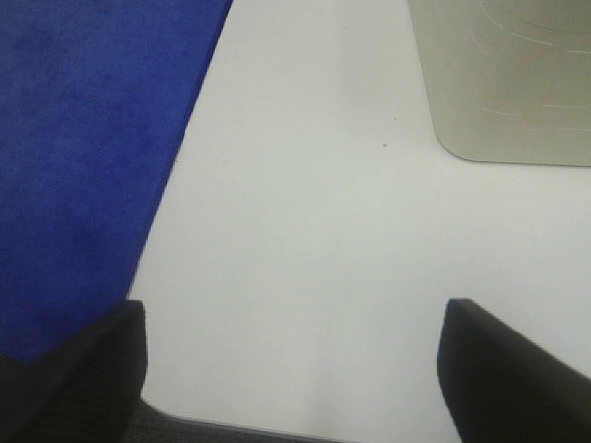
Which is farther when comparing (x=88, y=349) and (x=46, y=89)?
(x=46, y=89)

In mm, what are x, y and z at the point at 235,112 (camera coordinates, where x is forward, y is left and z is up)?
(434, 53, 96)

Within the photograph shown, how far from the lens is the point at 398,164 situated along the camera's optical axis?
415 mm

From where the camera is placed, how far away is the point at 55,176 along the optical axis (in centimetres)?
38.4

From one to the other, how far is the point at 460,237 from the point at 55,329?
294 mm

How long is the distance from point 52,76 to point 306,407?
35.2 cm

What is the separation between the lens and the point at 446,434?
1.012ft

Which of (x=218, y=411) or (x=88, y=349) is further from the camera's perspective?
(x=218, y=411)

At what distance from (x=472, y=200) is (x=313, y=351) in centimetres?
18.1

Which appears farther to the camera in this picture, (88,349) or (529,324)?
(529,324)

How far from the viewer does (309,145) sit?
1.378 ft

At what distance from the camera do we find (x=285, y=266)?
0.360 m

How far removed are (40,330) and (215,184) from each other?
0.157m

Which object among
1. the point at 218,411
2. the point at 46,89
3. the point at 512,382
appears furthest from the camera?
the point at 46,89

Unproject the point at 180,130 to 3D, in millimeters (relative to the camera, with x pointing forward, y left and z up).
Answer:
(416, 98, 77)

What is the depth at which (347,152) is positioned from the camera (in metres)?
0.419

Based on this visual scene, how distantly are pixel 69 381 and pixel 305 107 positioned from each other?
0.385 meters

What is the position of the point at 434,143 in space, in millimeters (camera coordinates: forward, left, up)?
(429, -121, 68)

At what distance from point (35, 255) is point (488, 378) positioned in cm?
33.6

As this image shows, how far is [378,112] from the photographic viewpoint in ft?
1.458

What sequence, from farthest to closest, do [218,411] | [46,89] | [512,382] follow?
[46,89]
[218,411]
[512,382]

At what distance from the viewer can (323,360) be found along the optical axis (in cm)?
32.7

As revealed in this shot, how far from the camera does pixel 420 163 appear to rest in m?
0.418
